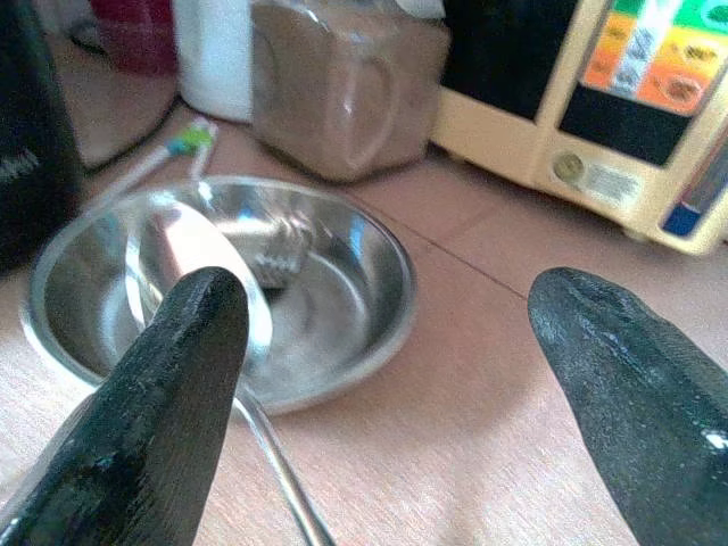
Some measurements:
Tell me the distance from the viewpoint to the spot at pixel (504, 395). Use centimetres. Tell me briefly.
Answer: Somewhere near 21.6 cm.
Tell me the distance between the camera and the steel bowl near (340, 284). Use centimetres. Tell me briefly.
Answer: I'd estimate 24.5 cm.
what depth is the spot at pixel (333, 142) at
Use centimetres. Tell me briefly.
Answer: About 31.1 cm.
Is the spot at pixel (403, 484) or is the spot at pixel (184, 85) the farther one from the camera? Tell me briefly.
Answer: It would be the spot at pixel (184, 85).
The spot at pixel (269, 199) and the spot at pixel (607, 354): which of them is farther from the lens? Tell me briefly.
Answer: The farther one is the spot at pixel (269, 199).
